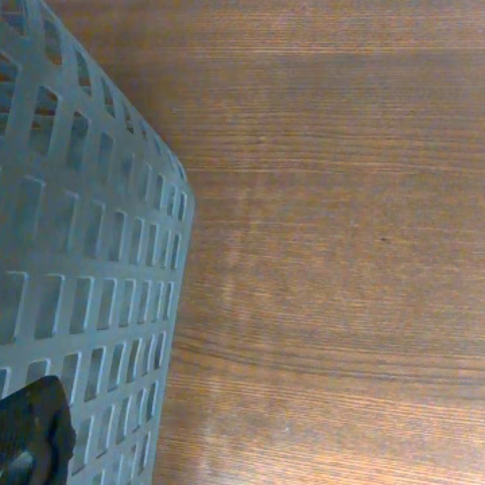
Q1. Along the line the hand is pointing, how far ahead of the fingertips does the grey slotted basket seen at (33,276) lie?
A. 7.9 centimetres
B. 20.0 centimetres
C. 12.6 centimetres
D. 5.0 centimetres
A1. A

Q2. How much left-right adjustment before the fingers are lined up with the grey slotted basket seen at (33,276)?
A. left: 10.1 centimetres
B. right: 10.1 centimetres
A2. A

